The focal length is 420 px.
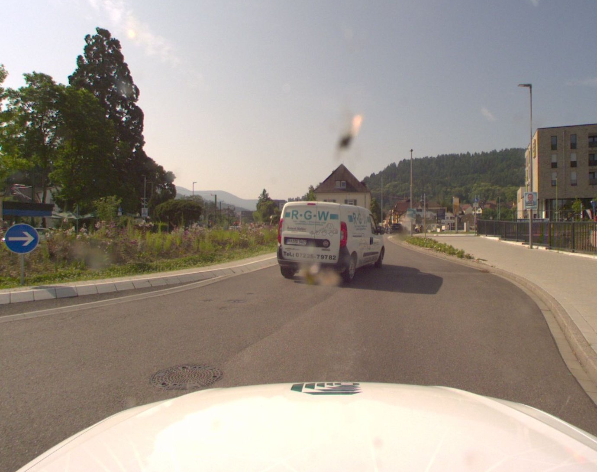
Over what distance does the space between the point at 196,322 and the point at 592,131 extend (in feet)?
269

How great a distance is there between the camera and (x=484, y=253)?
1729cm

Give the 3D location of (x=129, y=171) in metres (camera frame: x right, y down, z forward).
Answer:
(-23.37, -8.90, 59.51)

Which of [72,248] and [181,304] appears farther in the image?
[72,248]

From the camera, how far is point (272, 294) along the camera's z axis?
836 cm

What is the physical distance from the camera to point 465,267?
12791 millimetres

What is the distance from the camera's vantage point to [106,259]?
12014 millimetres

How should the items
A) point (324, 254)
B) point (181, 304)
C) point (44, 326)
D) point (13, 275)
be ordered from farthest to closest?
1. point (13, 275)
2. point (324, 254)
3. point (181, 304)
4. point (44, 326)

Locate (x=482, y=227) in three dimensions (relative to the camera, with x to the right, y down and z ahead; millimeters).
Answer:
(14496, -624, 32201)

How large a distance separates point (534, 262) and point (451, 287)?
583cm

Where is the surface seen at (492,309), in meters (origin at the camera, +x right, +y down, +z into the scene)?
(3.28, 1.22, 6.94)

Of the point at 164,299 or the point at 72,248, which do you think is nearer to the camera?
the point at 164,299

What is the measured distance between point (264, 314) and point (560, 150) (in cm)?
7811

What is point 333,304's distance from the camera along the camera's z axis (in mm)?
7422

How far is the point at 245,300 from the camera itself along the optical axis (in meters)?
7.94

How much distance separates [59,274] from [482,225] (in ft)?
97.1

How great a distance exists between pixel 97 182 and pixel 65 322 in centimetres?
4420

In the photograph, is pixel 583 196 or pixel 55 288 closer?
pixel 55 288

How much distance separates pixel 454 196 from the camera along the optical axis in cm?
6282

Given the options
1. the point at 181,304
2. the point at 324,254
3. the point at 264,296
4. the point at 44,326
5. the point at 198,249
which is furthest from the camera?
the point at 198,249

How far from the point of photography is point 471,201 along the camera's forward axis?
1308 inches

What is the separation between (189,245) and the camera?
15.8m

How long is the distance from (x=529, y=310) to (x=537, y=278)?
3304 millimetres
